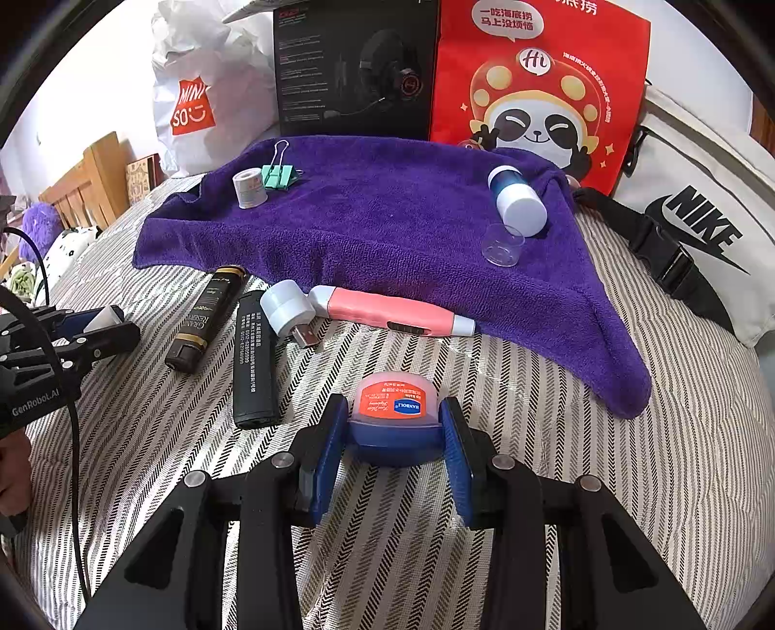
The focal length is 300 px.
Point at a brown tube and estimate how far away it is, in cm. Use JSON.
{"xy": [206, 320], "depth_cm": 14.5}
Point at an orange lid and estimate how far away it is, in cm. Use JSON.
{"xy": [394, 417], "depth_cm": 10.5}
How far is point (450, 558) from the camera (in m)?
0.085
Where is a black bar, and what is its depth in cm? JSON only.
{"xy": [255, 354], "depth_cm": 13.0}
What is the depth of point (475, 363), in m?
0.142
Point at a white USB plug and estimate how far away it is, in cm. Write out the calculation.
Position in the image: (288, 310)
Edges: (275, 283), (307, 347)
Span in pixels = √((307 − 275)² + (347 − 283)²) = 72 px
Physical span ≈ 3.5 cm
Depth = focal length × physical span ÷ span in pixels = 300 × 3.5 ÷ 72 = 14.6 cm
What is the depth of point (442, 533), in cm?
9.2
